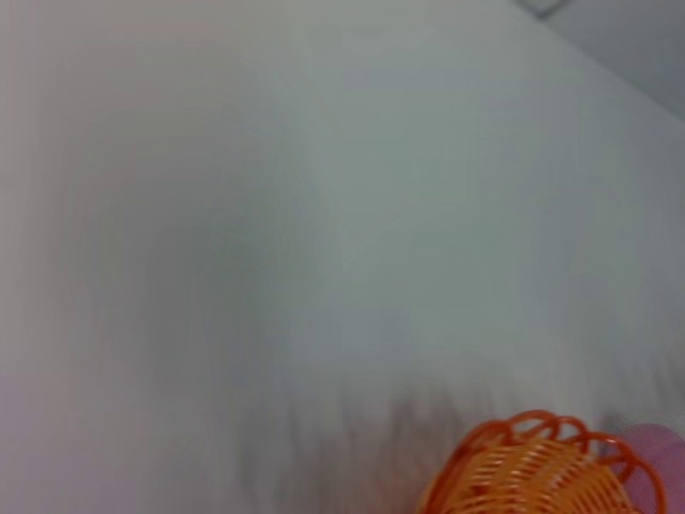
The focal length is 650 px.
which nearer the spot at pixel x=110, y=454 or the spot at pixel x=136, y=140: The spot at pixel x=110, y=454
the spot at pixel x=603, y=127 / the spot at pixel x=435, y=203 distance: 29.9 cm
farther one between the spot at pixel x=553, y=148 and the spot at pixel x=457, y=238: The spot at pixel x=553, y=148
